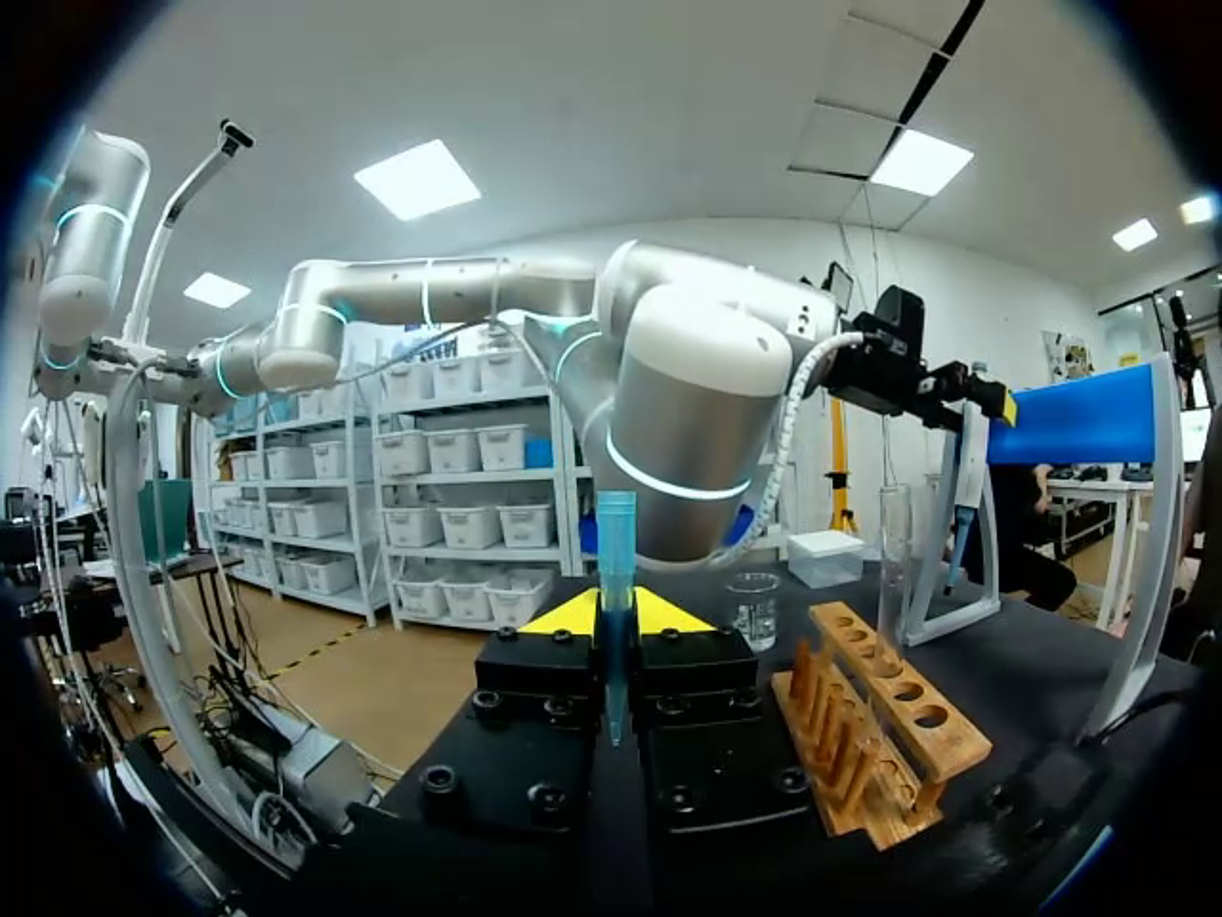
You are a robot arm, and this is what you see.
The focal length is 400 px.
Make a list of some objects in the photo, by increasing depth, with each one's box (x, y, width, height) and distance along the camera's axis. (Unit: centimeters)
- glass beaker: [874, 483, 39, 193]; 18.6 cm
- glass beaker: [726, 573, 53, 80]; 39.8 cm
- white storage bin: [787, 529, 78, 59]; 56.7 cm
- white storage bin: [485, 569, 67, 58]; 193.2 cm
- white storage bin: [441, 567, 54, 56]; 198.9 cm
- white storage bin: [374, 430, 56, 46]; 200.0 cm
- white storage bin: [395, 567, 54, 54]; 203.1 cm
- white storage bin: [437, 506, 63, 44]; 204.0 cm
- white storage bin: [384, 506, 59, 42]; 204.2 cm
- white storage bin: [498, 502, 58, 46]; 206.5 cm
- white storage bin: [477, 424, 50, 46]; 206.6 cm
- white storage bin: [424, 430, 55, 44]; 207.3 cm
- white storage bin: [384, 361, 49, 42]; 211.3 cm
- white storage bin: [311, 439, 61, 41]; 211.4 cm
- white storage bin: [479, 350, 63, 42]; 211.7 cm
- white storage bin: [432, 357, 49, 42]; 212.5 cm
- white storage bin: [265, 447, 50, 33]; 221.2 cm
- white storage bin: [298, 554, 59, 40]; 224.2 cm
- white storage bin: [294, 501, 54, 38]; 230.3 cm

